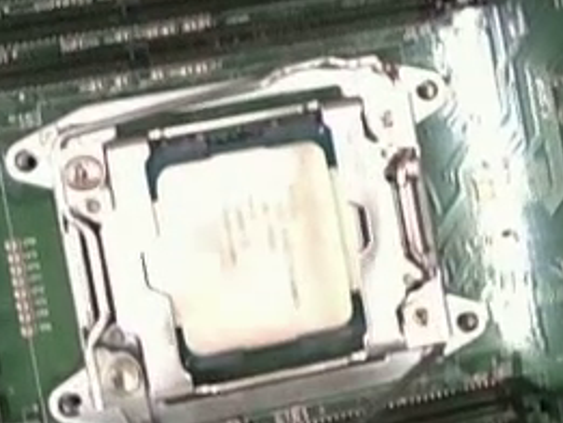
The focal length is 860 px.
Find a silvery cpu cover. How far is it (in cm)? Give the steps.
Pixel: (111, 253)
Edges: (70, 277), (428, 210)
Size in pixels = √((428 - 70)² + (277 - 210)²) = 364 px
Actual size ≈ 8.3 cm
Depth = focal length · actual size / size in pixels = 860 · 8.3 / 364 = 19.6 cm
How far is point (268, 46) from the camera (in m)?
0.198
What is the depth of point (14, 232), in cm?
19.2
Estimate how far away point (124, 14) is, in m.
0.194
